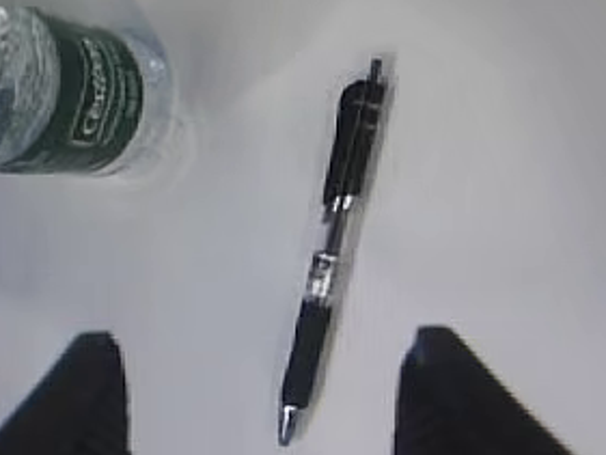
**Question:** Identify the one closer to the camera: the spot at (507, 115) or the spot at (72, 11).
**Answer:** the spot at (507, 115)

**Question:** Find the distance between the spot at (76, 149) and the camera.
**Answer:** approximately 14.9 inches

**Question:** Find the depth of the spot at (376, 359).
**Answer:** approximately 15.4 inches

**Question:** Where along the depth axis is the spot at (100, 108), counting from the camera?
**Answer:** approximately 14.8 inches

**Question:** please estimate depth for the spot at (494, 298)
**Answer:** approximately 14.8 inches

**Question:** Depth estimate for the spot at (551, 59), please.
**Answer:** approximately 14.5 inches

